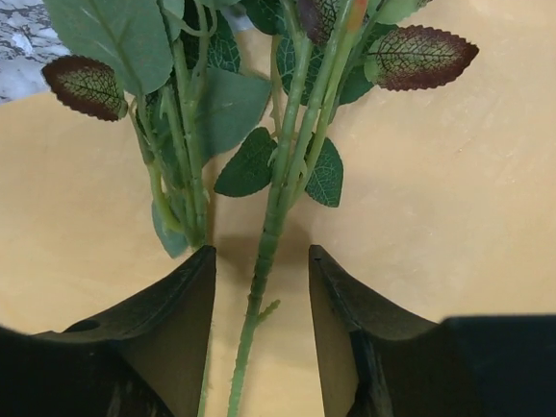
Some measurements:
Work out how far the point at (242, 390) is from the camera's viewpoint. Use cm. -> 18.6 cm or so.
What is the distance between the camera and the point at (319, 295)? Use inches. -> 4.2 in.
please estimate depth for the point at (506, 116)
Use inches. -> 5.3 in, roughly.
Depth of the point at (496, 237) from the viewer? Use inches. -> The depth is 6.0 in.
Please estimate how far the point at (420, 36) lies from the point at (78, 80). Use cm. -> Roughly 9.6 cm in a straight line.
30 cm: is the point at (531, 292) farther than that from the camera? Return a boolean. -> false
